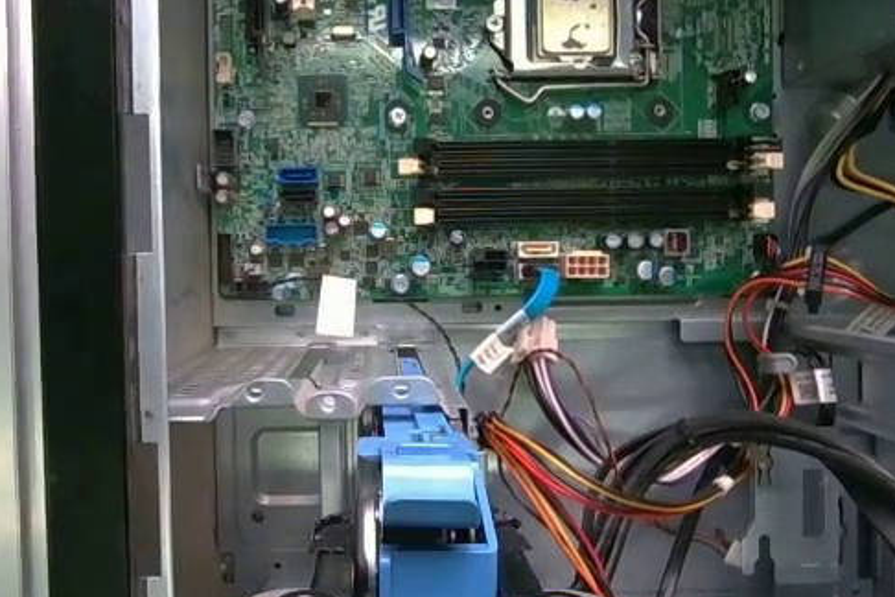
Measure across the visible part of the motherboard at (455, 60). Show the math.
Actual span ≈ 24.6 cm
Edges: (214, 60), (772, 60)
Apparent span = 772 - 214 = 558 px
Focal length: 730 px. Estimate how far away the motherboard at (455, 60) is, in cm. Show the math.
Depth = focal length · actual span / apparent span = 730 · 24.6 / 558 = 32.2 cm
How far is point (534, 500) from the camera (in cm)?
27.1
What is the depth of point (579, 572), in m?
0.267
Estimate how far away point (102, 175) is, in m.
0.165
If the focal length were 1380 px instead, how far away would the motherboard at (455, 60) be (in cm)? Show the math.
Depth = focal length · actual span / apparent span = 1380 · 24.6 / 558 = 60.8 cm
